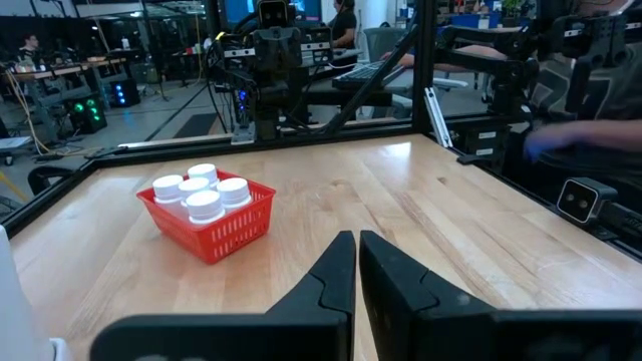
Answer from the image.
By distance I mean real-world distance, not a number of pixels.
(1) What's the spatial distance between the spot at x=266, y=141 and the spot at x=55, y=100?
Solution: 156.5 inches.
(2) What is the direct line distance between the spot at x=281, y=187 and the spot at x=427, y=123?
Solution: 16.1 inches.
(3) Quick one: the spot at x=281, y=187 nearer the lens than the spot at x=55, y=100? Write 1 for yes and 0 for no.
Solution: 1
